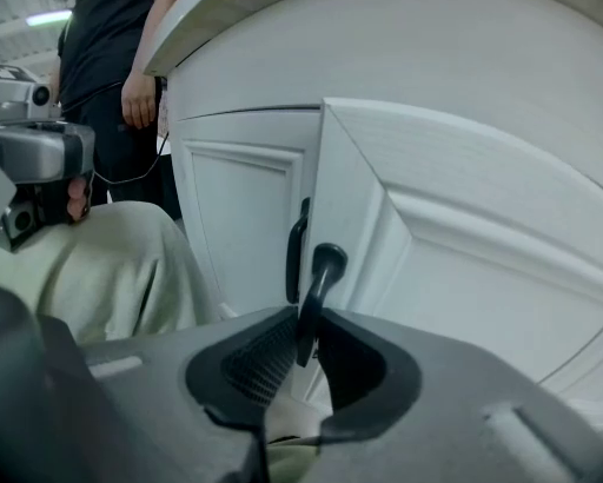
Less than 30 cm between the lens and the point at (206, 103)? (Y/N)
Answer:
Y
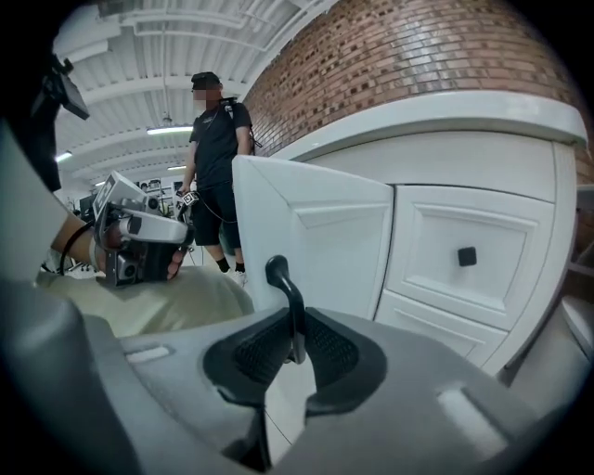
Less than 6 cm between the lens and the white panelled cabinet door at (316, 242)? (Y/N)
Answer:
N
